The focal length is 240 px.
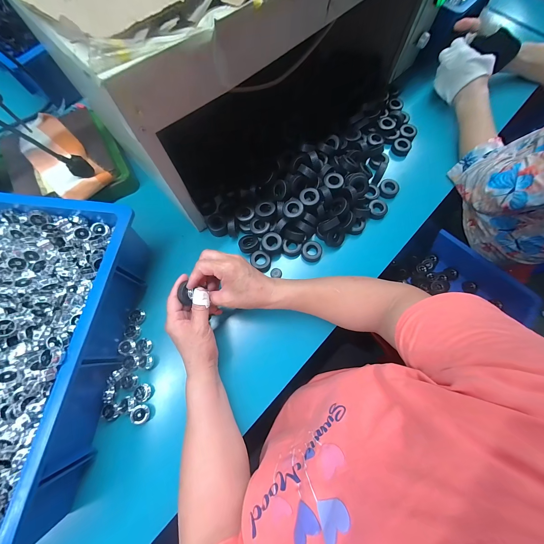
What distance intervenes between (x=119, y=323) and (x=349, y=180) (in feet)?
1.61

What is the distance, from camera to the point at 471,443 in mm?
171

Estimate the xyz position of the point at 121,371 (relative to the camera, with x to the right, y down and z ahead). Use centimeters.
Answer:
(-24.1, 15.9, 37.8)

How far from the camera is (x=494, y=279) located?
734 mm

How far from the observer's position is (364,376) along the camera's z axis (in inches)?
11.87

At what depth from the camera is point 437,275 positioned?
0.73 metres

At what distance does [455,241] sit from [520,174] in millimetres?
264

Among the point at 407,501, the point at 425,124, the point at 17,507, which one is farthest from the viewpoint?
the point at 425,124

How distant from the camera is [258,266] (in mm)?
432

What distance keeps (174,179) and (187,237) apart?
15.8 cm

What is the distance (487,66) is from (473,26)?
14.5 cm

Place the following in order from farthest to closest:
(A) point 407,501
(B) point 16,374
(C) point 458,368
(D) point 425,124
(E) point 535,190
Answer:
(D) point 425,124 > (E) point 535,190 > (B) point 16,374 > (C) point 458,368 > (A) point 407,501

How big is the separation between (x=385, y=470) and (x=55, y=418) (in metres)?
0.35

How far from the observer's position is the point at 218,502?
281 mm

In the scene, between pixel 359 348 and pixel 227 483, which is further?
pixel 359 348

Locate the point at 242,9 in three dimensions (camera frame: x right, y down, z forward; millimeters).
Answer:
(-31, -272, 245)

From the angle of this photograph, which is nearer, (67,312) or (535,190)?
(67,312)

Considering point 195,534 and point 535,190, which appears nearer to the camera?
point 195,534

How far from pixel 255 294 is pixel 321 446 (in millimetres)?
191

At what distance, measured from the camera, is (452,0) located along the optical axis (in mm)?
651

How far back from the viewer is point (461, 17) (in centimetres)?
59.1

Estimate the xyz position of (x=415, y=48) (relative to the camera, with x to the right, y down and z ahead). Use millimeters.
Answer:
(370, -576, 608)

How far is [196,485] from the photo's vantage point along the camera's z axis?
0.29 metres
